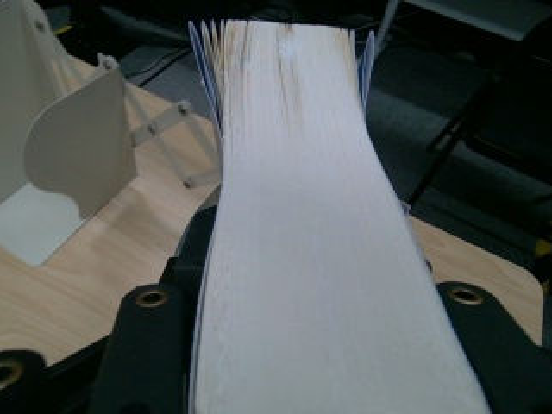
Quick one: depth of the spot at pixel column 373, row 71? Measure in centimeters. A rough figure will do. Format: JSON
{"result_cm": 175}
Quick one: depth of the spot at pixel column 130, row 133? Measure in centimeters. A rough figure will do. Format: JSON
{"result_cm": 35}
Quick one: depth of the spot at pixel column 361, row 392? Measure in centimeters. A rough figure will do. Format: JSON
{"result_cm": 6}
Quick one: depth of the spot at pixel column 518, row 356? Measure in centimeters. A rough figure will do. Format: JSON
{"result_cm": 6}
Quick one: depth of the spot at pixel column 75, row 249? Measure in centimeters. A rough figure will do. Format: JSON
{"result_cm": 35}
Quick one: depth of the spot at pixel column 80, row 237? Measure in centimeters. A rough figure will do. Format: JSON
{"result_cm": 36}
